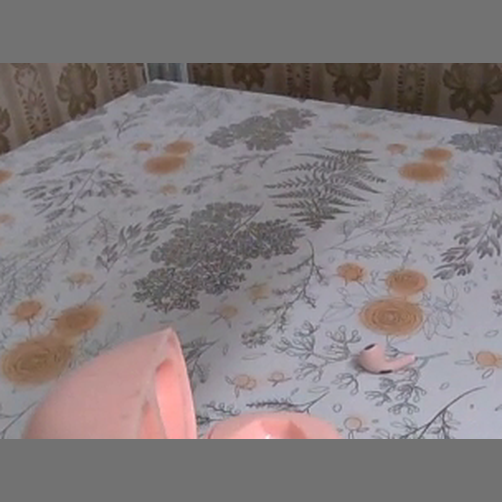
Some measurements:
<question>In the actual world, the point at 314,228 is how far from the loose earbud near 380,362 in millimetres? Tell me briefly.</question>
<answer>I get 169mm.</answer>
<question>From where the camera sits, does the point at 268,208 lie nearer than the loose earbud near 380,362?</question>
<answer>No</answer>
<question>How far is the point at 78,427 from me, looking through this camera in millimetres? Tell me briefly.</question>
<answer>I'd say 61mm.</answer>
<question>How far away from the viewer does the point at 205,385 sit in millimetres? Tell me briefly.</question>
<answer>The point at 205,385 sits about 360mm away.</answer>
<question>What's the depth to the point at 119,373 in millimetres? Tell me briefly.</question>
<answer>71mm or so.</answer>
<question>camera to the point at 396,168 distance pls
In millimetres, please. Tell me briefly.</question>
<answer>Close to 587mm.</answer>
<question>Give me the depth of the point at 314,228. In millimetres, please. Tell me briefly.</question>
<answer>Roughly 505mm.</answer>
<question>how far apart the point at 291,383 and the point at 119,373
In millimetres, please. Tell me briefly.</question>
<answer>roughly 293mm</answer>
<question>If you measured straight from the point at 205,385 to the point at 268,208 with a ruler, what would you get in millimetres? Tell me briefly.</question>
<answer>About 212mm, straight-line.</answer>
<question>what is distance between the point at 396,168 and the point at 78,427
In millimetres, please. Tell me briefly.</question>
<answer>Best guess: 553mm.</answer>
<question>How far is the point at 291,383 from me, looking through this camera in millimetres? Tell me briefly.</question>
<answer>The camera is 355mm from the point at 291,383.</answer>
